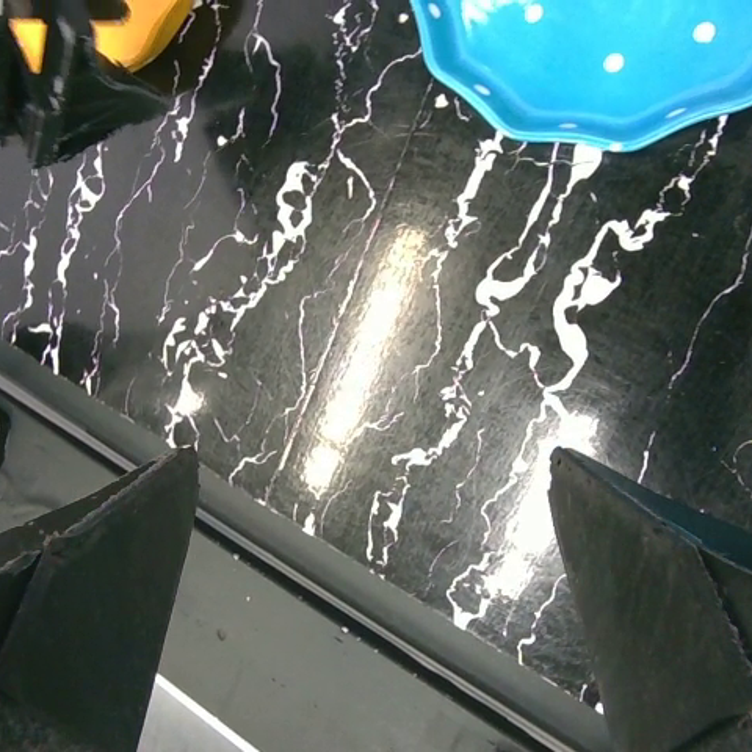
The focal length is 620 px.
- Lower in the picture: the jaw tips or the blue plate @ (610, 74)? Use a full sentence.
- In the picture, the jaw tips appear lower than the blue plate @ (610, 74).
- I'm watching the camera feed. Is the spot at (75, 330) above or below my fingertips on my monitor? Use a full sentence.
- In the photo, the spot at (75, 330) is above the fingertips.
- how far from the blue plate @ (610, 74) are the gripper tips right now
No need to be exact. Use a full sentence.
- The distance separating the blue plate from the fingertips is 23 centimetres.
